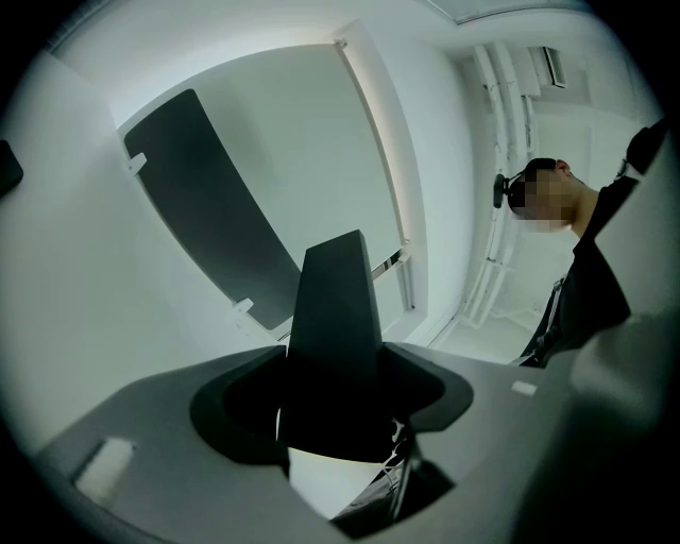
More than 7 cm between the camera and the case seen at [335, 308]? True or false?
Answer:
true
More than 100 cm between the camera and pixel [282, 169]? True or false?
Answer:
false
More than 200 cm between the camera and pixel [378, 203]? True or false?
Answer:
false
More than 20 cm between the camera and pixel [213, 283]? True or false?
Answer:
true
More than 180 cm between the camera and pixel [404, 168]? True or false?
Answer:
false
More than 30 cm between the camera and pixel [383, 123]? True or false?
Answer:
true
